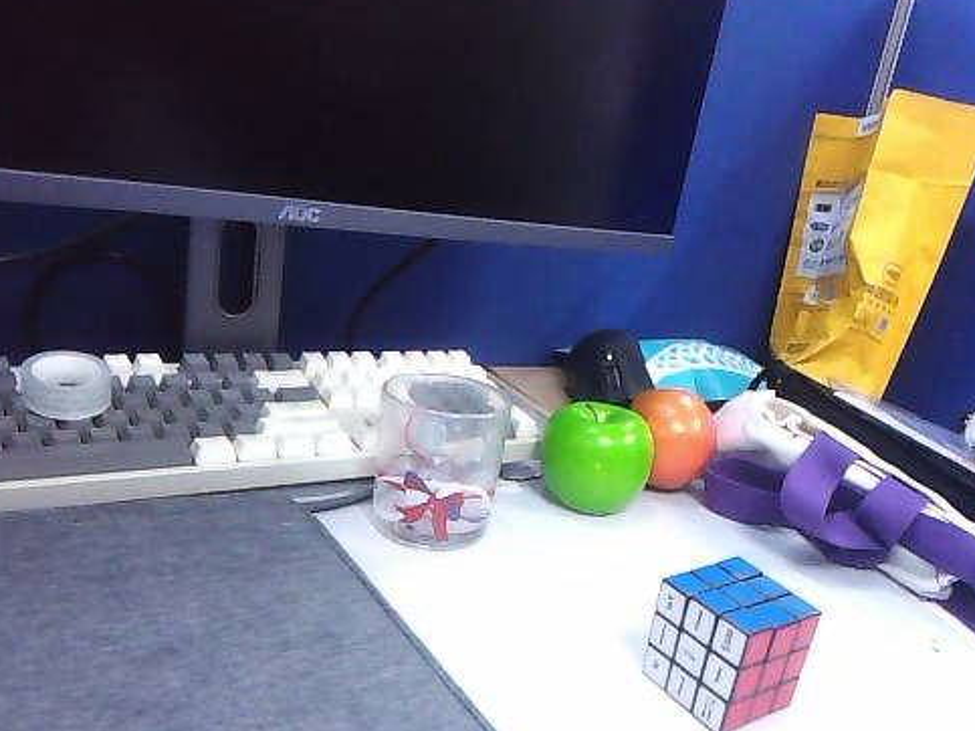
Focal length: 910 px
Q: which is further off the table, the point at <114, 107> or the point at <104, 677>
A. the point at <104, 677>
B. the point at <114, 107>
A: B
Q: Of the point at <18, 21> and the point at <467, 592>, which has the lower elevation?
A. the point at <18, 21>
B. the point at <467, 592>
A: B
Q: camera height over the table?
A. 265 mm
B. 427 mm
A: A
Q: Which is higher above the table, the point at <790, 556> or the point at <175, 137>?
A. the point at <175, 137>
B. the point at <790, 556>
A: A
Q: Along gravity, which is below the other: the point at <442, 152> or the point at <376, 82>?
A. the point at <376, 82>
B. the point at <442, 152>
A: B
